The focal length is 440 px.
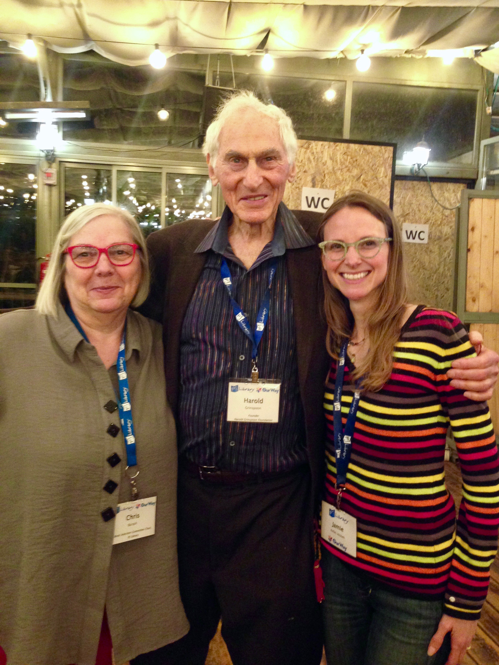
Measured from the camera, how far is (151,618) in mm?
1373

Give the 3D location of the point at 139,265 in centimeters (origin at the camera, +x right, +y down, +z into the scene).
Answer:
(-38, -24, 153)

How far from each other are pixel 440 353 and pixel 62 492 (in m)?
1.12

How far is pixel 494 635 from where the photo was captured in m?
2.24

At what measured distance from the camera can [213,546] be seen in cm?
144

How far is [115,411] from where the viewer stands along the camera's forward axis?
1339 mm

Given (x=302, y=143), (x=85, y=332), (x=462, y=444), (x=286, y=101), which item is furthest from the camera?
(x=286, y=101)

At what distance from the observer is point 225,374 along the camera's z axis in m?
1.46

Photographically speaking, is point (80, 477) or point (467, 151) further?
point (467, 151)

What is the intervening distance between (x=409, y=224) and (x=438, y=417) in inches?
181

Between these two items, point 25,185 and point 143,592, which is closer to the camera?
point 143,592

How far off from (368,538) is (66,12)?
185 inches

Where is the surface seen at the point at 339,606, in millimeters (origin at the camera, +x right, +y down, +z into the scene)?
(278, 845, 1349)

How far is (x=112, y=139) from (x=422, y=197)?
3.84 metres

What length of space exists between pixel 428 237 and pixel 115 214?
4.71 metres

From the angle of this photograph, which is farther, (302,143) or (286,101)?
(286,101)

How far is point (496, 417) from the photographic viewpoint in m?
4.27

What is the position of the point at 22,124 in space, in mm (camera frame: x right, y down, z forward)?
(-2702, -2484, 5203)

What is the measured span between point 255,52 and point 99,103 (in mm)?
2065

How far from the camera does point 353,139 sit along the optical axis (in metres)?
4.09

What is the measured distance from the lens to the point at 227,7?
3.77m

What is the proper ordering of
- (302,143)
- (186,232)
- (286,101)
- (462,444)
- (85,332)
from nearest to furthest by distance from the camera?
(462,444) < (85,332) < (186,232) < (302,143) < (286,101)

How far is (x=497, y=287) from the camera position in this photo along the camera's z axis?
4262 millimetres
